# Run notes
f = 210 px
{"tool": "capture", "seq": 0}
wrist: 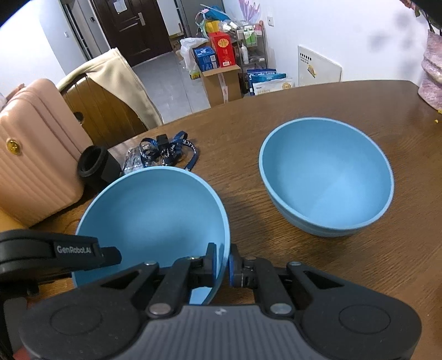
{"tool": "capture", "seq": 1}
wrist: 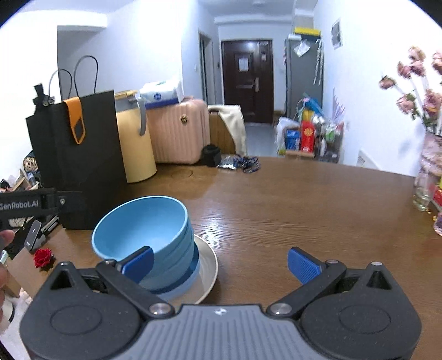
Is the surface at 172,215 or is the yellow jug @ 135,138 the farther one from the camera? the yellow jug @ 135,138
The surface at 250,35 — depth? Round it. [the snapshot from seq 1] 139 inches
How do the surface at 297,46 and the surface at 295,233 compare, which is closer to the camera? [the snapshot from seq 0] the surface at 295,233
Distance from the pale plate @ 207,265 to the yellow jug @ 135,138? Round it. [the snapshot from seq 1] 19 inches
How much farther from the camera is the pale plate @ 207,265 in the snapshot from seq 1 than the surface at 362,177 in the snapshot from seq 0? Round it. 6 inches
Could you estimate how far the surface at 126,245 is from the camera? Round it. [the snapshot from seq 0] 7 inches
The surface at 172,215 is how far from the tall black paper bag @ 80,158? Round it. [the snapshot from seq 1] 11 inches
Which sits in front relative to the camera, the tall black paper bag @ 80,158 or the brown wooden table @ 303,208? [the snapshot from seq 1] the tall black paper bag
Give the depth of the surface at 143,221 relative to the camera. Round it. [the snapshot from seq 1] 13 inches
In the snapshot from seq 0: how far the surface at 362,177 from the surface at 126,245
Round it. 11 inches
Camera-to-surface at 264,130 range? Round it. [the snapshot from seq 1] 164 inches
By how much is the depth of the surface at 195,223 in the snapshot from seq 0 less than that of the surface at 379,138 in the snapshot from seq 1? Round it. 34 inches
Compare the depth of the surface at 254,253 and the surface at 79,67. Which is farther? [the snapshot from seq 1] the surface at 79,67
